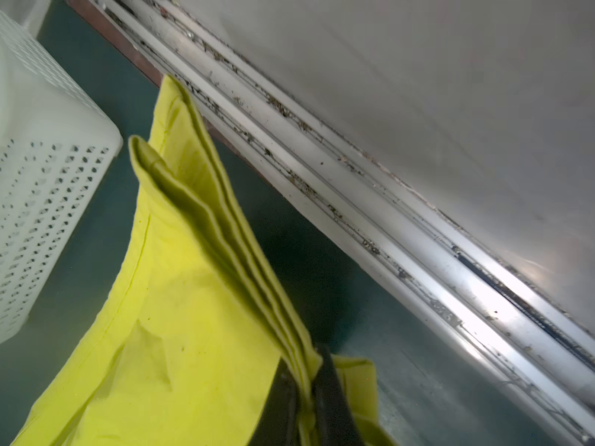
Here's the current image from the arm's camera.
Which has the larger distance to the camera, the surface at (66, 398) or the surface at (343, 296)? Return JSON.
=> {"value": "surface at (66, 398)"}
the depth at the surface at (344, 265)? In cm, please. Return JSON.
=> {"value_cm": 19.3}
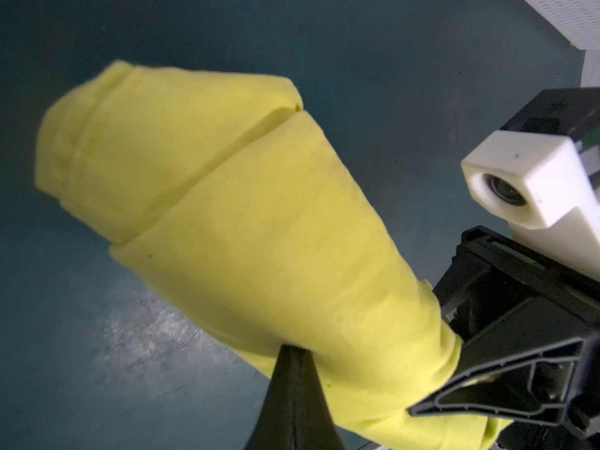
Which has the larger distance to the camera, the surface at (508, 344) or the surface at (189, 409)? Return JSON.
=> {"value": "surface at (189, 409)"}
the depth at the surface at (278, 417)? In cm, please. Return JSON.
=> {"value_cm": 6.4}
